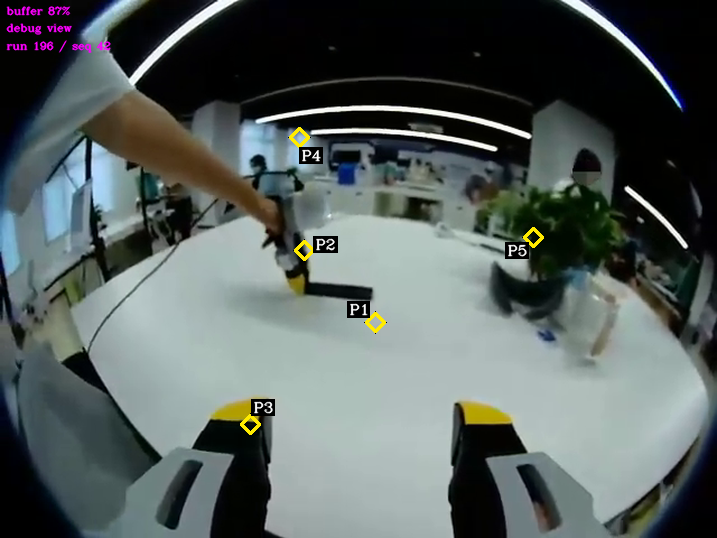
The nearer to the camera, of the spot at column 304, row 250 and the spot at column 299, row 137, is the spot at column 304, row 250.
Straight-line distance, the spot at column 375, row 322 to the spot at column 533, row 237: 40 centimeters.
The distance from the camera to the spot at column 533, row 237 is 42 centimeters.
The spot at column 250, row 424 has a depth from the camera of 8 centimeters.
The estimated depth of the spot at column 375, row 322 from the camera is 39 centimeters.
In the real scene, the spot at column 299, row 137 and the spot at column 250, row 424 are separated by 483 centimeters, point to point.
